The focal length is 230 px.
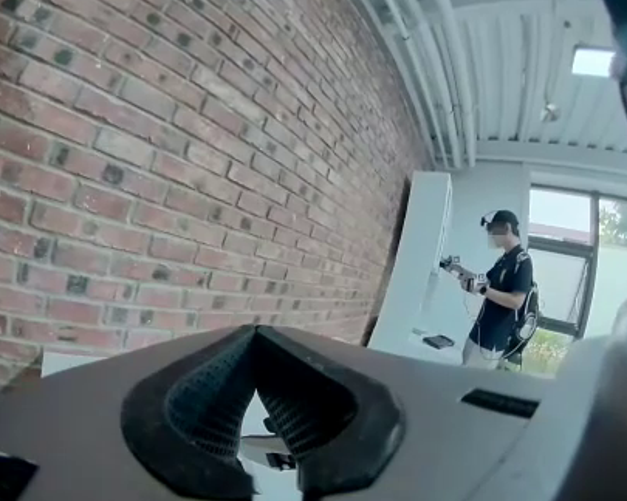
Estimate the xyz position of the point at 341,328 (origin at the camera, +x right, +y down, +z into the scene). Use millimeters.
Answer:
(163, 436, 1335)

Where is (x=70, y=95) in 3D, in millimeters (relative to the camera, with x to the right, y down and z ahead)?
(-406, -265, 206)

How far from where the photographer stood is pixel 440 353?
56.12 inches

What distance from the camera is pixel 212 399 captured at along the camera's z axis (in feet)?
0.26

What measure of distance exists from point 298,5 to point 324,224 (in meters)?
0.84

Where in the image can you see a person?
(503, 303)

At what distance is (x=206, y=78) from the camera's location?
1.345ft

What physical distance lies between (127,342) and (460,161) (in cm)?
308.4

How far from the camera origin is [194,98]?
40.3 cm

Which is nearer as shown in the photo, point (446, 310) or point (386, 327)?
point (386, 327)

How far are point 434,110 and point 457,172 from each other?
3.616ft

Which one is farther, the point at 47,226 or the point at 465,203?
the point at 465,203

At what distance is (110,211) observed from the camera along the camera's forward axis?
0.33 meters

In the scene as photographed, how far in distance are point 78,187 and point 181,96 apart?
29.2 centimetres

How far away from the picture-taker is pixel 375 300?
170.3 centimetres

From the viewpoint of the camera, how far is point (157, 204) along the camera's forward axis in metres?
0.41

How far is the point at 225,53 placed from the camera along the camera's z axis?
1.397ft

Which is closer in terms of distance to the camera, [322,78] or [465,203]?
[322,78]
